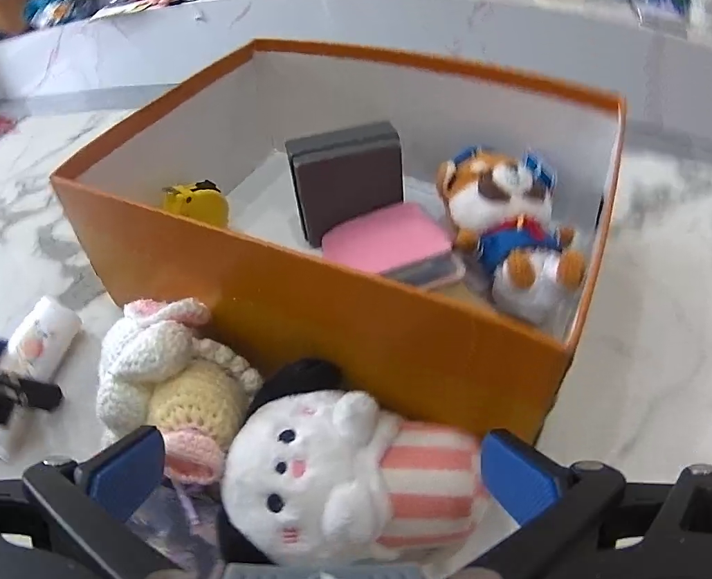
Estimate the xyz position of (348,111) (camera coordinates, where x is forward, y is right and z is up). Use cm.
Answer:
(41.1, -0.6, 14.7)

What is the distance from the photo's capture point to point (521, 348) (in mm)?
174

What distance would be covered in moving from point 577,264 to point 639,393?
88mm

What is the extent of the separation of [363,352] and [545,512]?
155 mm

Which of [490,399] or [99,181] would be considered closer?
[490,399]

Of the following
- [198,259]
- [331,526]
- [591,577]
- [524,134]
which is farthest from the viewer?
[524,134]

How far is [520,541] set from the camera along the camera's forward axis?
66 mm

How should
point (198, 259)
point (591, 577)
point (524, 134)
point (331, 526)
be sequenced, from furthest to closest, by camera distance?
point (524, 134) → point (198, 259) → point (331, 526) → point (591, 577)

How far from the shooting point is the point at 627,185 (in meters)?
0.416

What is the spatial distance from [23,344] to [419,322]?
28.1 centimetres

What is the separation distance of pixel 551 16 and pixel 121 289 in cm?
123.4

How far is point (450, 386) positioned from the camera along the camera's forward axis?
0.210m

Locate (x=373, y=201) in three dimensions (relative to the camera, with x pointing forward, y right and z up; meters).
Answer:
(0.369, 0.013, 0.063)

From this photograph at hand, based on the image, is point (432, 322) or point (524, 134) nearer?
point (432, 322)

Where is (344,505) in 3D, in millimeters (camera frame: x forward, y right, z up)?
(175, -4, -77)

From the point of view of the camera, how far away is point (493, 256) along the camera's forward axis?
302 mm

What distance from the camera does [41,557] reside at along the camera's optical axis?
53mm

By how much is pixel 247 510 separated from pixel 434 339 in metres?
0.097

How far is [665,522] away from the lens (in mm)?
66

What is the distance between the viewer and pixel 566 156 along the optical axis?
0.339 metres

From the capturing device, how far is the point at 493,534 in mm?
219

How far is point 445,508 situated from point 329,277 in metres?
0.101

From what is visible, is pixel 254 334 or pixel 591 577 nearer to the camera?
pixel 591 577
